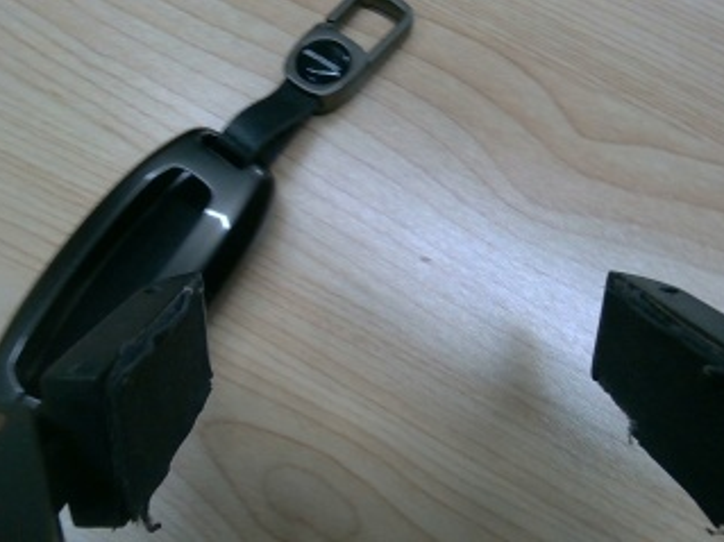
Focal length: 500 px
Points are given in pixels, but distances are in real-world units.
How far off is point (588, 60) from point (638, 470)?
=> approximately 4.4 inches
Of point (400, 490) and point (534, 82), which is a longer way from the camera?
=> point (534, 82)
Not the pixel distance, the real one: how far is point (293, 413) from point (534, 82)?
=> approximately 4.5 inches
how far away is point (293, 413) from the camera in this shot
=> approximately 4.9 inches
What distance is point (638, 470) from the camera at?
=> approximately 4.6 inches
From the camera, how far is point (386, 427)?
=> approximately 4.8 inches
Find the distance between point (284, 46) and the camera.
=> approximately 5.9 inches
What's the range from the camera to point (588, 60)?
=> approximately 5.7 inches
